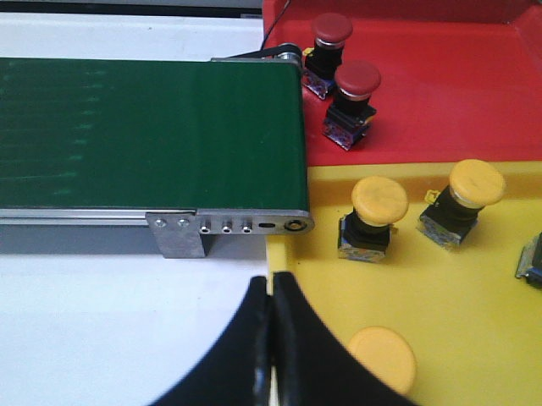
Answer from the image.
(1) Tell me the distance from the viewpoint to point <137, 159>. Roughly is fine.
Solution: 302 mm
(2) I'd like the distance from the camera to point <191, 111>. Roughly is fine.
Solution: 329 mm
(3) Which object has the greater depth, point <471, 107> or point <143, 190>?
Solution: point <471, 107>
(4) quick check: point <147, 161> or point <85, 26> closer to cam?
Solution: point <147, 161>
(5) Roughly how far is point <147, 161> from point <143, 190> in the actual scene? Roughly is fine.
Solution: 26 mm
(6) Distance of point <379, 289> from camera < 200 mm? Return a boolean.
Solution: false
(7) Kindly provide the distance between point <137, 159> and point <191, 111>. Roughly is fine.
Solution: 59 mm
